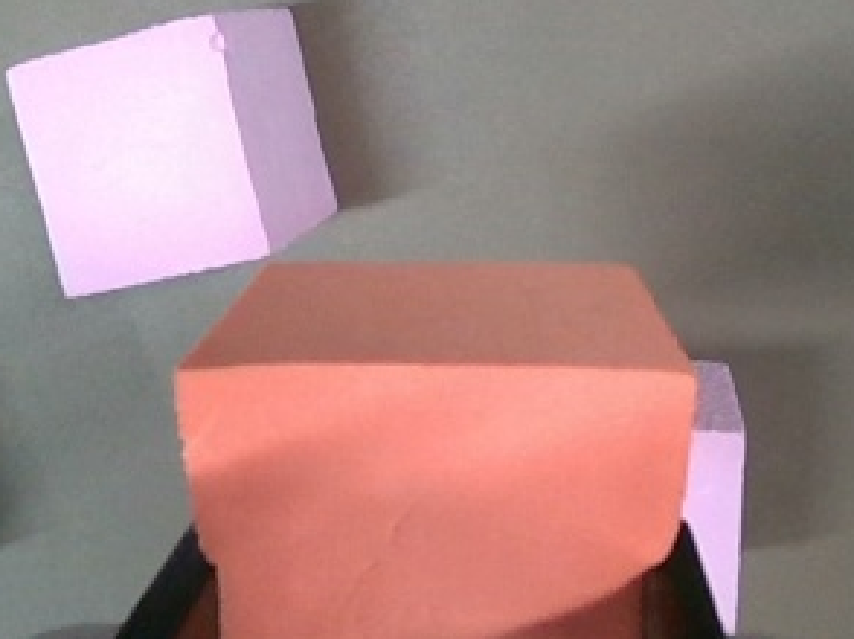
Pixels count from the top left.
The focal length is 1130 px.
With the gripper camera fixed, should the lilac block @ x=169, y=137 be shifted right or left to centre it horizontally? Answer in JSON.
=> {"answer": "right"}
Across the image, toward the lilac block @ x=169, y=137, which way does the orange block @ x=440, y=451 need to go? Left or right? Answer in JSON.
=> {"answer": "left"}
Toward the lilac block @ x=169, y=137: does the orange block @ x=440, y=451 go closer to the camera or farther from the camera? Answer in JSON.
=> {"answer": "farther"}
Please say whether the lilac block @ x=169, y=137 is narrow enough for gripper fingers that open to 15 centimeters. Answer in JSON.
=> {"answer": true}
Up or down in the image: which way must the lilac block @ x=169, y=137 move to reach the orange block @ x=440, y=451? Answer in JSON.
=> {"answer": "down"}
